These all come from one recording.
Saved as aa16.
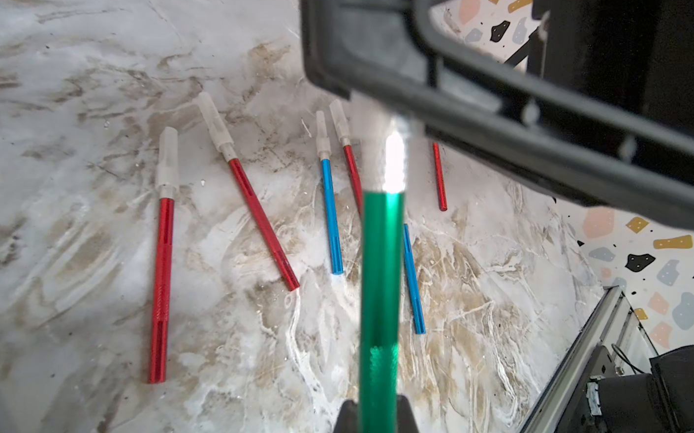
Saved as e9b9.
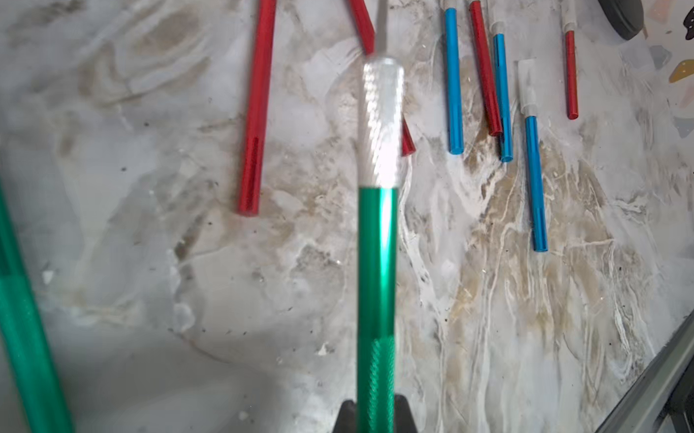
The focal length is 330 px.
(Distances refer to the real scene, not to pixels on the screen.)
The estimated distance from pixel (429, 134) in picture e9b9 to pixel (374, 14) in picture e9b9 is 7.0 centimeters.
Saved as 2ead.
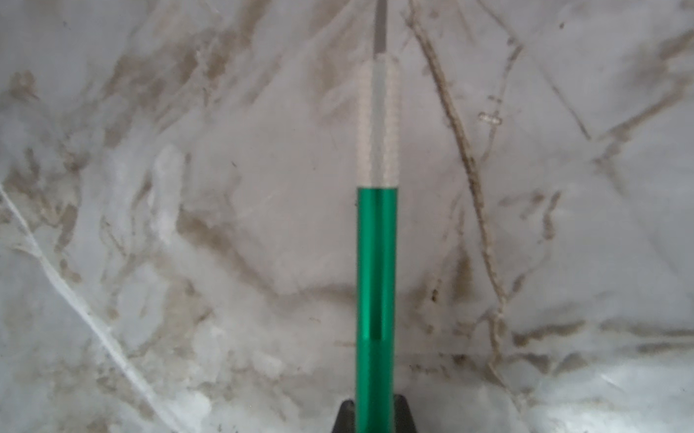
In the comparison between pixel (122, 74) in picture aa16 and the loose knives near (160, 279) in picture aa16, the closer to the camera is the loose knives near (160, 279) in picture aa16.
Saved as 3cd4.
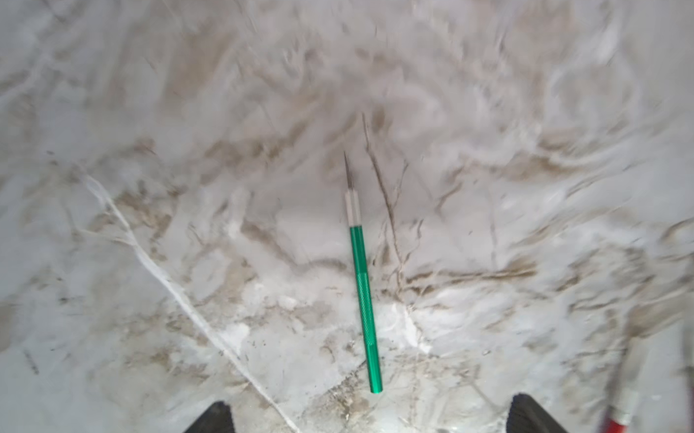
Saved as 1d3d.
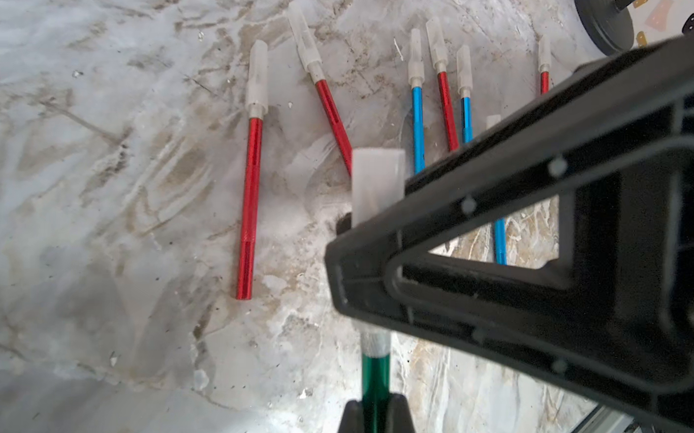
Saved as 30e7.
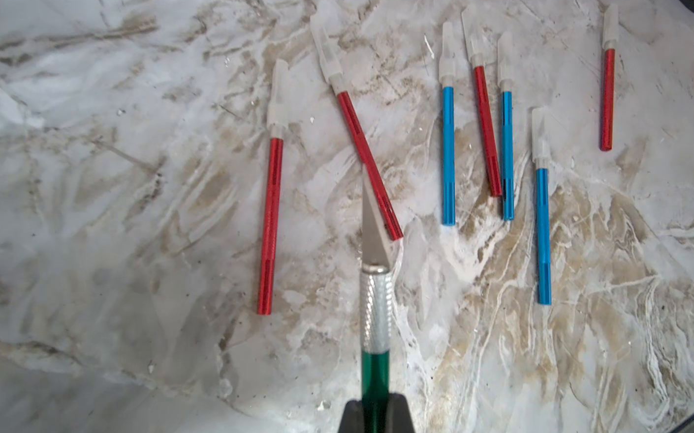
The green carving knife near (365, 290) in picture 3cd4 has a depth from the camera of 19.8 centimeters.
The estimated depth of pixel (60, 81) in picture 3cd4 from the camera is 22.7 centimeters.
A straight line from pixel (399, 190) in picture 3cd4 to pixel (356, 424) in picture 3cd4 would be 13.6 centimeters long.
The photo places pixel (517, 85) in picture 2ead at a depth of 7.8 centimeters.
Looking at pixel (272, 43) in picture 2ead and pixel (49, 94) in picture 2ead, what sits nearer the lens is pixel (272, 43) in picture 2ead.
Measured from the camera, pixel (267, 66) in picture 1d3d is 20.0 centimeters away.
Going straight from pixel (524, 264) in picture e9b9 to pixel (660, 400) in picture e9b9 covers 18.8 centimeters.
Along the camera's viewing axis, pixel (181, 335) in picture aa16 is 18.0 centimeters out.
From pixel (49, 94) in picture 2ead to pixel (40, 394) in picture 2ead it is 11.5 centimeters.
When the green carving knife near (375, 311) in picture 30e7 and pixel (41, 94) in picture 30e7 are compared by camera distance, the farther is pixel (41, 94) in picture 30e7.
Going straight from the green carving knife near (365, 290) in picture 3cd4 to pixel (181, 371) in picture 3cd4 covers 12.5 centimeters.
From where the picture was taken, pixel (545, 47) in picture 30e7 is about 28.3 centimeters away.
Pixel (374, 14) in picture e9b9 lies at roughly 18.9 centimeters from the camera.
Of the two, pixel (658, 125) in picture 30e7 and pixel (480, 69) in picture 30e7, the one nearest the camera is pixel (480, 69) in picture 30e7.
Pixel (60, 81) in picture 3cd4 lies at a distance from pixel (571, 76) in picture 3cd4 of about 32.2 centimeters.
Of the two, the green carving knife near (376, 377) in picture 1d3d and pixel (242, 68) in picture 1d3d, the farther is pixel (242, 68) in picture 1d3d.
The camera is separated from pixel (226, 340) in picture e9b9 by 11.2 centimeters.
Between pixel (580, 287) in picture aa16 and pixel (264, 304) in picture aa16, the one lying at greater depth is pixel (580, 287) in picture aa16.
